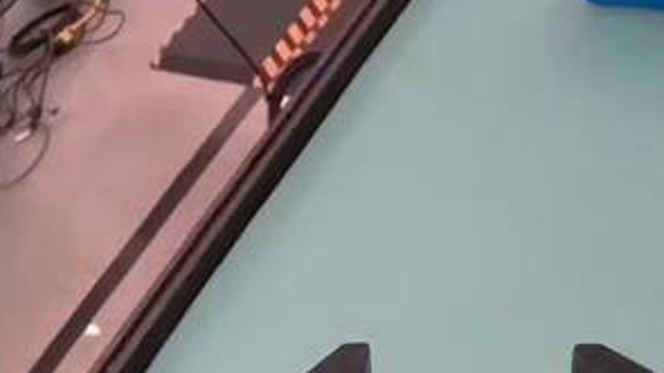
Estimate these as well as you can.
[request] Depth reading at pixel 138,331?
A: 79 cm
B: 40 cm
[reply] B
[request] How far is it from pixel 487,99 over to pixel 428,216?
A: 8 cm
B: 4 cm
[reply] A
[request] Report the depth value at pixel 428,216.
A: 38 cm
B: 78 cm
[reply] A
[request] Is pixel 487,99 nearer to the point the photo was taken from than pixel 84,279?
A: Yes
B: No
[reply] A
[request] What's the z-distance of pixel 424,275 from the camera?
A: 8 cm
B: 4 cm
C: 36 cm
D: 17 cm
[reply] C
[request] What's the z-distance of pixel 95,131 from the camera?
A: 211 cm
B: 910 cm
C: 439 cm
[reply] A
